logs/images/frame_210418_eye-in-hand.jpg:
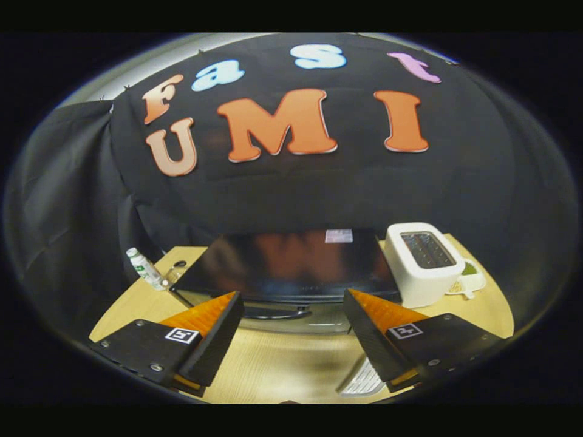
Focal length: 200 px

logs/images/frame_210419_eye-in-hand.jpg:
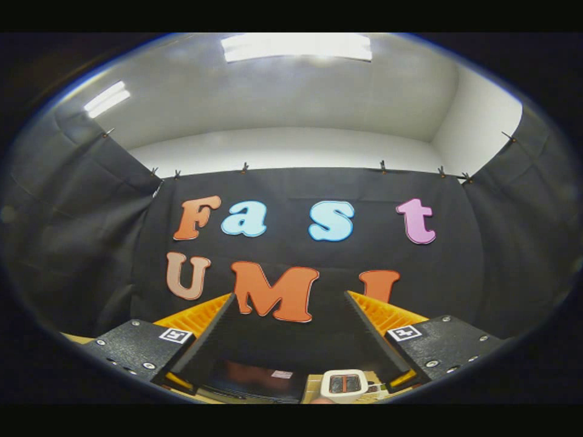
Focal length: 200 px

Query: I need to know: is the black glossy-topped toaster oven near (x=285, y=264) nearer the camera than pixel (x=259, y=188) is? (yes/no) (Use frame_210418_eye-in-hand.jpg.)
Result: yes
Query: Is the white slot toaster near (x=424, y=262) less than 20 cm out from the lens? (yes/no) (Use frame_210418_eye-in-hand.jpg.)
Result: no
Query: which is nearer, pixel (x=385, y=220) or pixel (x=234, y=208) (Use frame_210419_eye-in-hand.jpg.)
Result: Pixel (x=385, y=220).
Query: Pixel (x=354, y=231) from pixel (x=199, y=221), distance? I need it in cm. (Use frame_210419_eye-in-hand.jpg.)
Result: Best guess: 81.3 cm.
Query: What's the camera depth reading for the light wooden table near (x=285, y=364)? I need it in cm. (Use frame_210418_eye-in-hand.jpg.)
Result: Estimated at 28.6 cm.
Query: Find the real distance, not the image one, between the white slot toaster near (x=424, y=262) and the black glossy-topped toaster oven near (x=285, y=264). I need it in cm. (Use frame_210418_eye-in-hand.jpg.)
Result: Just about 27.8 cm.
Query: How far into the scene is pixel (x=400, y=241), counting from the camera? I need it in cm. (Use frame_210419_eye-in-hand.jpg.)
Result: 78.8 cm or so.
